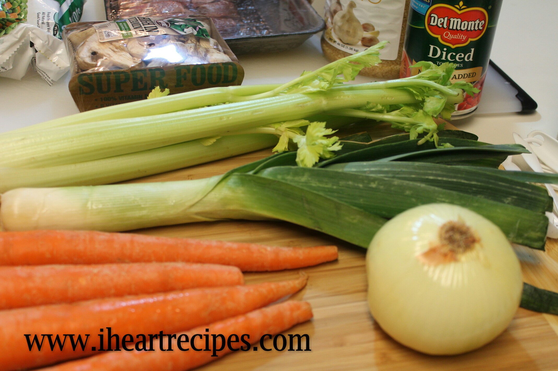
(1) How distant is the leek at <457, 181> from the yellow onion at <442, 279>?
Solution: 9.4 centimeters
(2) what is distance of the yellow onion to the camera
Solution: 29.5 centimeters
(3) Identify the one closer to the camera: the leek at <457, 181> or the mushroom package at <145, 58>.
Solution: The leek
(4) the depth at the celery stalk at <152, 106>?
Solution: 43.2 centimeters
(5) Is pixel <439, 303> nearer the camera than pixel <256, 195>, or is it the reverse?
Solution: Pixel <439, 303>
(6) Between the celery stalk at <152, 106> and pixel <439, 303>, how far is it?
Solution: 26.2 centimeters
